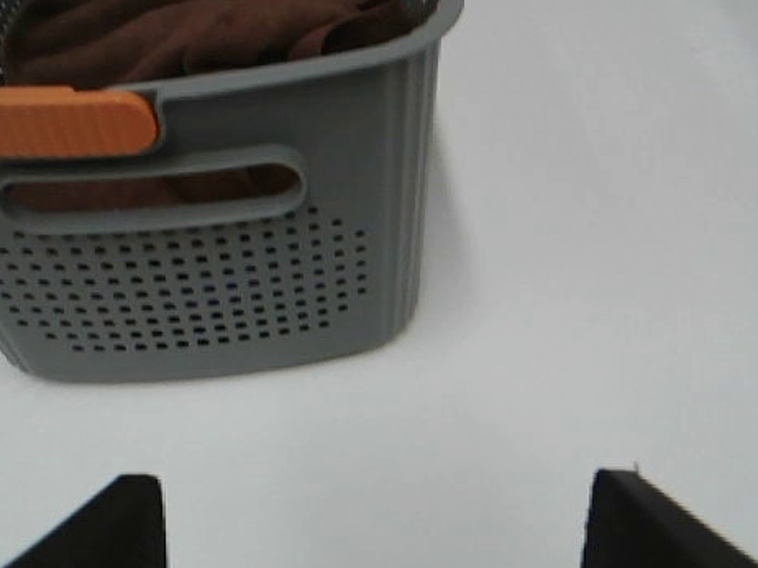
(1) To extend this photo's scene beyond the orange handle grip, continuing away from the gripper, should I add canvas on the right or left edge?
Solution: left
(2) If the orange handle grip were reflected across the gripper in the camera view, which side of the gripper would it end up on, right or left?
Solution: right
